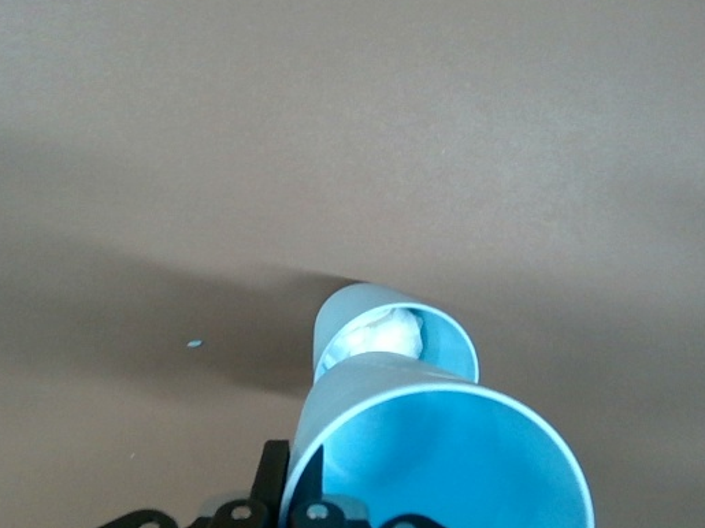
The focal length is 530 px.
Locate a sky-blue cup and estimate the distance from the camera (centimeters).
Answer: 445,484, 19.1 cm
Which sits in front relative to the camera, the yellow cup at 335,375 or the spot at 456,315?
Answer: No yellow cup visible
20 cm: is the spot at 22,97 farther than that from the camera?
Answer: Yes
Is the spot at 645,408 out past 78 cm from the camera?
Answer: No
